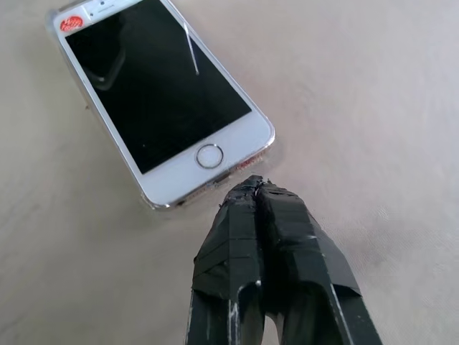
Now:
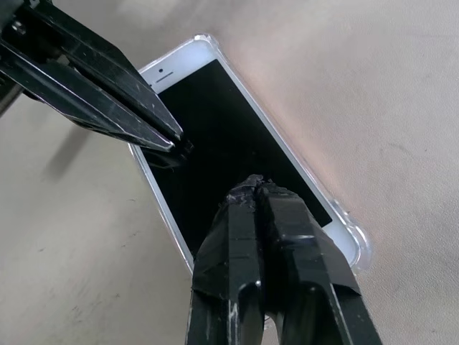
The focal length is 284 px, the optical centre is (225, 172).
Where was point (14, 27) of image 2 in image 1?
out of view
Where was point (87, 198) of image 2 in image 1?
[28, 125]
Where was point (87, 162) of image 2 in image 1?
[31, 94]
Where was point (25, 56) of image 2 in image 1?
out of view
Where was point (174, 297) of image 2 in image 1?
[113, 206]
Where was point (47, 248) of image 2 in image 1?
out of view
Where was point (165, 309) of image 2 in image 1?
[102, 217]
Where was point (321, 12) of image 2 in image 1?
[248, 10]
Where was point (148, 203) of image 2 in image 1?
[93, 131]
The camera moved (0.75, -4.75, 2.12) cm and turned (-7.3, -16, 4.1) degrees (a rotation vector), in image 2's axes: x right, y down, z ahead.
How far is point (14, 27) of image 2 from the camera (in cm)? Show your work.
In image 1: out of view, so can't triangulate
Depth by eye ~ 9.8 cm
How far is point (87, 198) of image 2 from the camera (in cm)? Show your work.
In image 1: (28, 125)
Lens distortion: small
Without the rotation = (28, 125) rotated by (7.3, 16, -4.1) degrees = (122, 106)
Disparity in y = 106 - 198 = -92 px
Pixels from centre = 106 - 172 = -66 px
Depth = (focal length * move down - pixels from centre * move ahead) / disparity = (284 * (-4.75) - (-66) * 2.12) / (-92) = (-1349 - (-139.92)) / (-92) = -1209.08 / (-92) = 13.1 cm
